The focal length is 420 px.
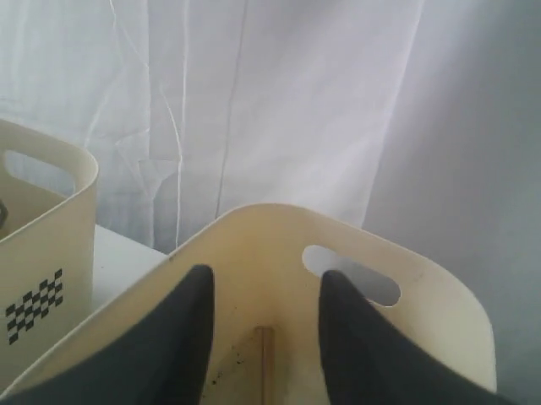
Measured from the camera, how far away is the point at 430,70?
33.2 cm

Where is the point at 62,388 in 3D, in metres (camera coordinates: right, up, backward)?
(-0.030, -0.030, -0.061)

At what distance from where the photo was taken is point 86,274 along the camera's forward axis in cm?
33.9

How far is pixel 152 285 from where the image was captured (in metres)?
0.237

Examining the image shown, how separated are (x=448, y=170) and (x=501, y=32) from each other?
113mm

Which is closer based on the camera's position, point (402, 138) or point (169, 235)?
point (402, 138)

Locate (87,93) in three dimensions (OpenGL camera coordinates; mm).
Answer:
(-217, 108, -501)

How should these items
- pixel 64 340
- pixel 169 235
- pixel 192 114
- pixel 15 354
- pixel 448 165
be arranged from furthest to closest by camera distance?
1. pixel 169 235
2. pixel 192 114
3. pixel 448 165
4. pixel 15 354
5. pixel 64 340

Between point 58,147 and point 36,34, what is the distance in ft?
0.754

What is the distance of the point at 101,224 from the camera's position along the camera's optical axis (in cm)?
58.9

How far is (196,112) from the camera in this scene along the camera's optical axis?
0.451 m

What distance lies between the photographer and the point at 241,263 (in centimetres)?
33.7

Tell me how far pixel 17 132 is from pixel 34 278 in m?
0.142

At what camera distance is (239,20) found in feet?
1.263

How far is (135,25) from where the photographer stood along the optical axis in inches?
17.14

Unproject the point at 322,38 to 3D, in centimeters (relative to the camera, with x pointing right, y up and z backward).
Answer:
(4.6, 12.5, -35.8)

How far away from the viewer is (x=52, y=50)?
1.614 feet

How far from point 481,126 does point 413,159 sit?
58 millimetres

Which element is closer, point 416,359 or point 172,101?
point 416,359

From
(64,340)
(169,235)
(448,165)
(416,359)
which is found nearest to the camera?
(416,359)

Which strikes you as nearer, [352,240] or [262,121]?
[352,240]

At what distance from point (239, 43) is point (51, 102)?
282 millimetres

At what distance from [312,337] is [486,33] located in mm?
280
